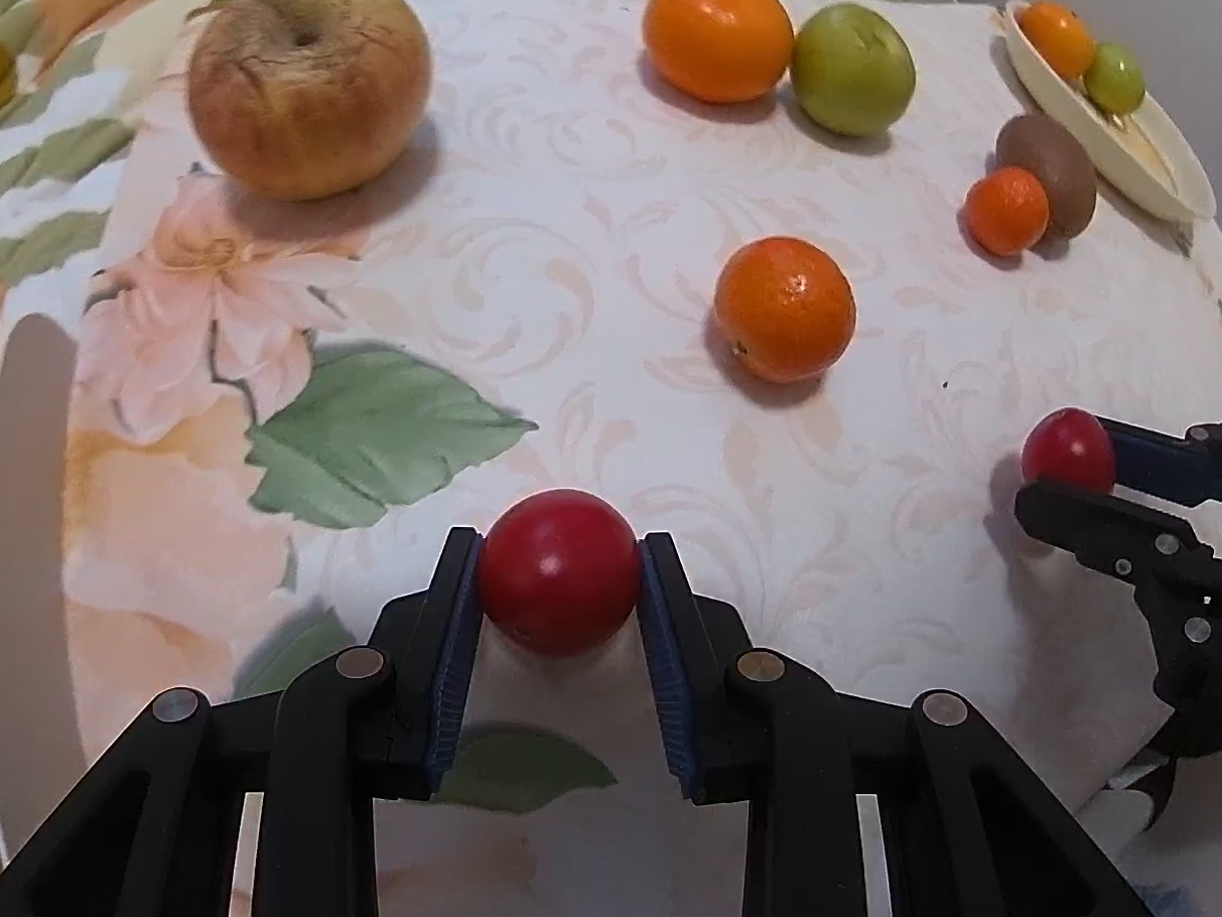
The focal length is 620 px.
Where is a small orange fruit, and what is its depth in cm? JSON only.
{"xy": [787, 311], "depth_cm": 13.7}
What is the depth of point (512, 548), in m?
0.107
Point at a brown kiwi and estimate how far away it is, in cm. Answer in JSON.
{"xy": [1033, 143], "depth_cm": 18.9}
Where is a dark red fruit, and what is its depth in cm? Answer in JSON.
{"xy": [557, 566], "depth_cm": 10.4}
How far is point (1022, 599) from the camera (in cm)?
13.9
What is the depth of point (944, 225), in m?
0.201
